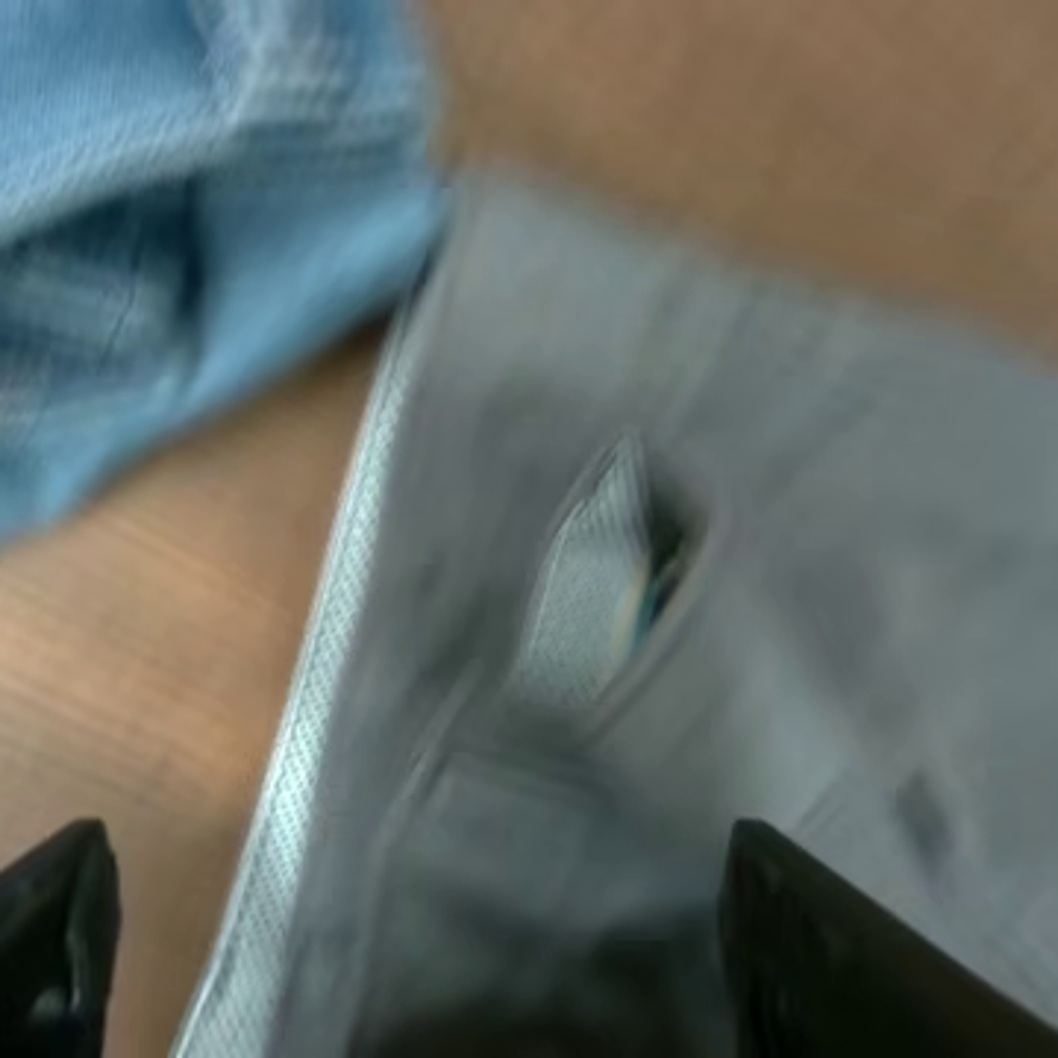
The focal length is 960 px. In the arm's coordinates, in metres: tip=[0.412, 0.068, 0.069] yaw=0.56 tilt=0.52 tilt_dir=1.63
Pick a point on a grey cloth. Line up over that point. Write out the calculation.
Grey cloth: at (997, 659)
Where the gripper would land: (301, 712)
Gap right in the picture ≈ 0.163 m
Gap up in the picture ≈ 0.004 m
Picture right, in the arm's axes = (cos(yaw), sin(yaw)) = (cos(0.56), sin(0.56)) = (0.847, 0.531)
Picture up, in the arm's axes = (-sin(yaw), cos(yaw)) = (-0.531, 0.847)
Move = gap right × picture right + gap up × picture up = 0.163 × (0.847, 0.531) + 0.004 × (-0.531, 0.847) = (0.136, 0.090) m
New position = tip + move = (0.412, 0.068) + (0.136, 0.090) = (0.548, 0.158) m
Length of the move = √(0.136² + 0.090²) = 0.163 m
Lined up already (within 0.02 m)? 0.163 ≥ 0.02, so no
